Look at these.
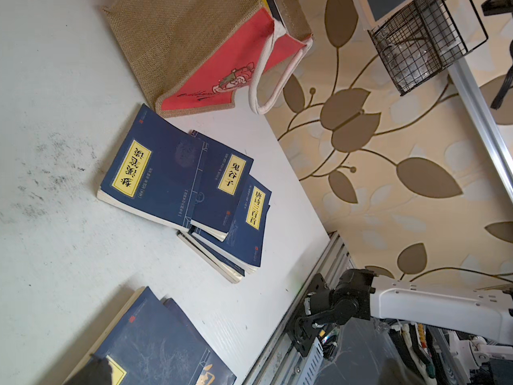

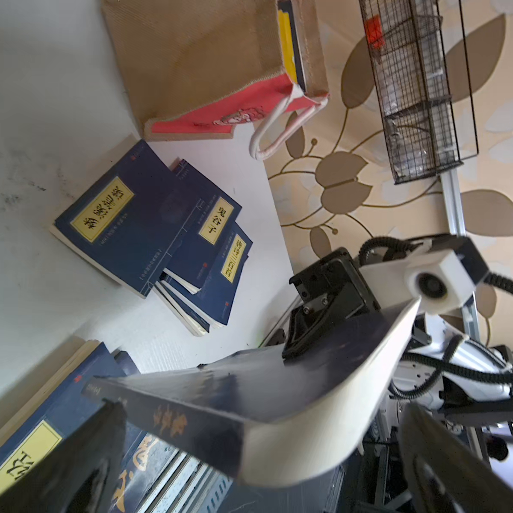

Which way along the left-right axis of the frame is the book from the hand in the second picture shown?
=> left
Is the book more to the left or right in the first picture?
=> left
